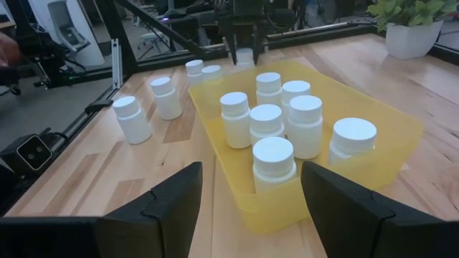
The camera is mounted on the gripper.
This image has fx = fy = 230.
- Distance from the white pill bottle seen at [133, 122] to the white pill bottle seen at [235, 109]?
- 17.4 cm
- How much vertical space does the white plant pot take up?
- 6.3 cm
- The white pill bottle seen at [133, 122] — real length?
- 7.8 cm
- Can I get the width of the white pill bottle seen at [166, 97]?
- 4.0 cm
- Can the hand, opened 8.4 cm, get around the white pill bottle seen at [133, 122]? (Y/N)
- Y
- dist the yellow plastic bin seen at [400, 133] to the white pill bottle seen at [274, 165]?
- 13.8 cm
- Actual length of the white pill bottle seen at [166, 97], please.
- 7.6 cm
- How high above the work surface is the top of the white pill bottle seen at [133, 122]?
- 7.3 cm
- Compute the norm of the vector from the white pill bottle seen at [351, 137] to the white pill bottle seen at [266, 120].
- 8.4 cm
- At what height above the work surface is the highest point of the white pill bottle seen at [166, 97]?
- 7.3 cm
